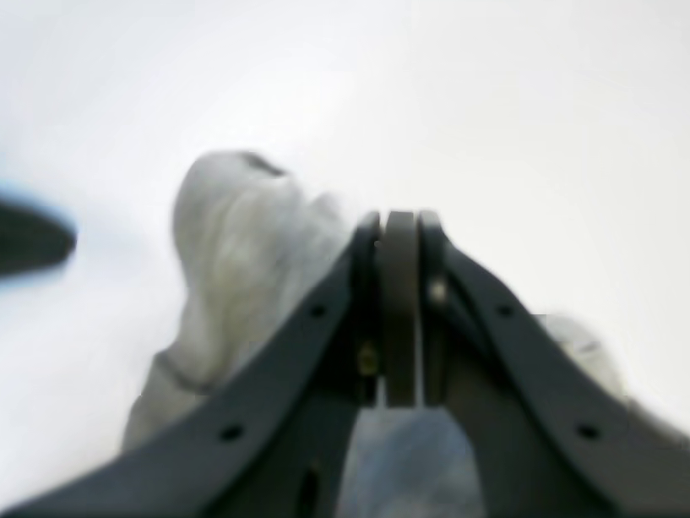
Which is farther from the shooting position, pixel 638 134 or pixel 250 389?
pixel 638 134

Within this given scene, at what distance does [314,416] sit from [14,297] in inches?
12.95

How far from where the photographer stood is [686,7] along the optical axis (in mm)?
236

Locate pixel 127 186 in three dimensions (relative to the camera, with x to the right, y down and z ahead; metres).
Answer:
(-0.140, -0.048, 0.329)

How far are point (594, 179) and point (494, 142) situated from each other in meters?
0.057

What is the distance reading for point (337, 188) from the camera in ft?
0.899

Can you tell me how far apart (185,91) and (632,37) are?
286 mm

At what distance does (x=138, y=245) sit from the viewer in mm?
309

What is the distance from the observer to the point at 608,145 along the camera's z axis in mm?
228

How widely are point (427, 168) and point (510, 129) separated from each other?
0.051 m

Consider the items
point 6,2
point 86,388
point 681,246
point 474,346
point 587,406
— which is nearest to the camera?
point 587,406

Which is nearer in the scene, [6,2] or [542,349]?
[542,349]

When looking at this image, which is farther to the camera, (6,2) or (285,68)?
(6,2)

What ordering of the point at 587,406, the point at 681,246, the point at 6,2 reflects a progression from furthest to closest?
the point at 6,2 > the point at 681,246 > the point at 587,406

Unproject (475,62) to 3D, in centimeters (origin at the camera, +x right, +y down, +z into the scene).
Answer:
(7.8, -11.8, 27.0)

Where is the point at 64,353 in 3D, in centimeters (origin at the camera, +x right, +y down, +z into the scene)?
(-16.5, 5.7, 30.1)

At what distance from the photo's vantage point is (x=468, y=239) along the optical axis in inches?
9.37

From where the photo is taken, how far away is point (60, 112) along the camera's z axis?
1.228 feet

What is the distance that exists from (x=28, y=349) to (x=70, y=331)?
3.1cm

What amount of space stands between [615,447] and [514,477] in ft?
0.069

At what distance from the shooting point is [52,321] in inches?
12.29

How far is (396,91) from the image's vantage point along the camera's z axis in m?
0.282

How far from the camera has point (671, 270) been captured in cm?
19.9
